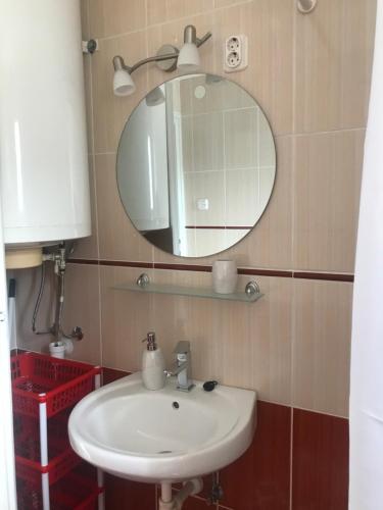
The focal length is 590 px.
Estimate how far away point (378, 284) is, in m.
1.248
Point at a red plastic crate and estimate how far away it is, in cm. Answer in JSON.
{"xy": [48, 383], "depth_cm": 213.9}
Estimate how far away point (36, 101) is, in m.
1.739
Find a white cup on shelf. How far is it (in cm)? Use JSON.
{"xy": [224, 276], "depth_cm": 176.5}
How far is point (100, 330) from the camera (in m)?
2.095
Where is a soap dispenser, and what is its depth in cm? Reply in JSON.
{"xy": [152, 364], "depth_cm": 184.4}
